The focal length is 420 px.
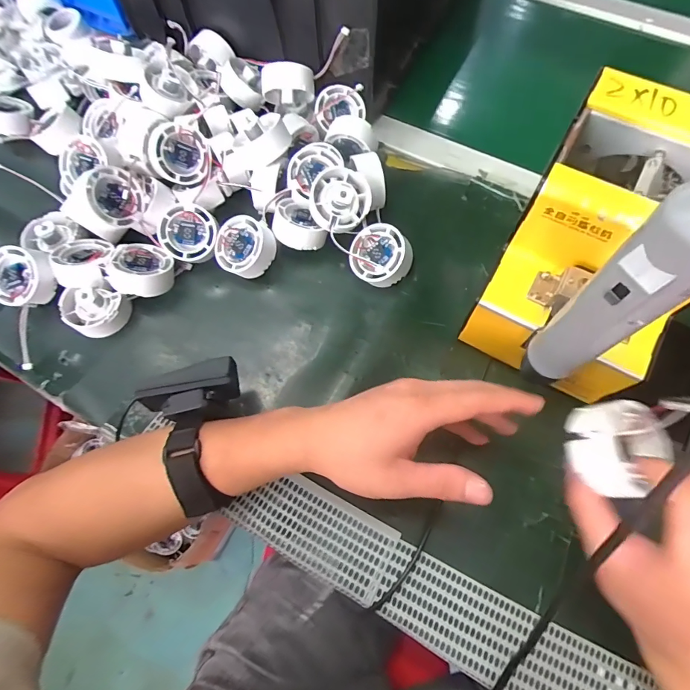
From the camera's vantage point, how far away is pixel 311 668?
0.422 metres

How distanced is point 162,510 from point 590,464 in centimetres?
27.4

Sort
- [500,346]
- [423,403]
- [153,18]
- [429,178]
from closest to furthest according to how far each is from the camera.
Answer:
[423,403] → [500,346] → [429,178] → [153,18]

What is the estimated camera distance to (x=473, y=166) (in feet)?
1.521

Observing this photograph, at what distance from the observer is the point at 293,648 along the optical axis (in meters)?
0.432

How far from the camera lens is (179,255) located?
16.36 inches

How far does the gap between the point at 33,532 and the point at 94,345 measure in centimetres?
17.0

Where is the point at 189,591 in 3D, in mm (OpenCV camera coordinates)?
(-361, 572, 970)

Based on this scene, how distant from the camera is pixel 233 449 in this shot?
28.5cm

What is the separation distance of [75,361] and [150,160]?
8.27 inches

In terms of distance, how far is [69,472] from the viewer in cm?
29.8

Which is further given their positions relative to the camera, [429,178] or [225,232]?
[429,178]

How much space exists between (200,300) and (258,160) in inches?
5.69

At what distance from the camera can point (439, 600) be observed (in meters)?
0.311

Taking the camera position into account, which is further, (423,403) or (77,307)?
(77,307)

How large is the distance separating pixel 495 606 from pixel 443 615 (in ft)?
0.130

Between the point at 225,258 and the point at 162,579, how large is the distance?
37.14 inches

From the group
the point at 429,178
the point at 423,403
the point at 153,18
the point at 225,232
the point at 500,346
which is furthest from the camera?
the point at 153,18

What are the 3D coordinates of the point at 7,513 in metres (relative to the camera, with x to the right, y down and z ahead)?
(-0.237, 0.118, 0.293)

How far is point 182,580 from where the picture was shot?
0.984 meters

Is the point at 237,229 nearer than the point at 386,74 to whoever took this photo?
Yes

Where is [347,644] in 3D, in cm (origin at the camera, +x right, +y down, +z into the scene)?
(0.3, 31.7, 44.1)

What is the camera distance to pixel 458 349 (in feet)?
1.265
